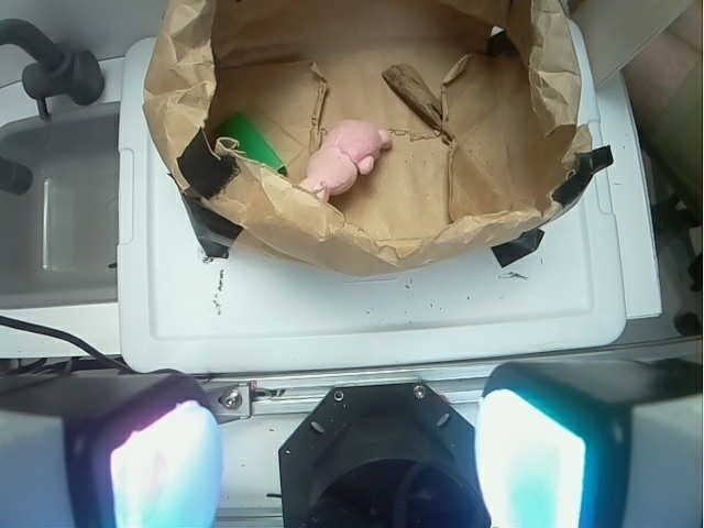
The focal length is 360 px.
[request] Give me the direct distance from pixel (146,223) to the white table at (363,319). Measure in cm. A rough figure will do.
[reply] 20 cm.
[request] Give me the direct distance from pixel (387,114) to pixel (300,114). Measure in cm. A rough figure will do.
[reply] 7 cm.
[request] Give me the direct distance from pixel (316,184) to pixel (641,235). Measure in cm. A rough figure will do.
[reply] 27 cm.
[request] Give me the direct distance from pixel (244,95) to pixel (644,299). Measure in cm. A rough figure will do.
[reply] 37 cm.
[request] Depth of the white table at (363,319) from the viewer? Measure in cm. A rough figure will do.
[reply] 29 cm.
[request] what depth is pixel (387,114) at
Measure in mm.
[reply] 298 mm.
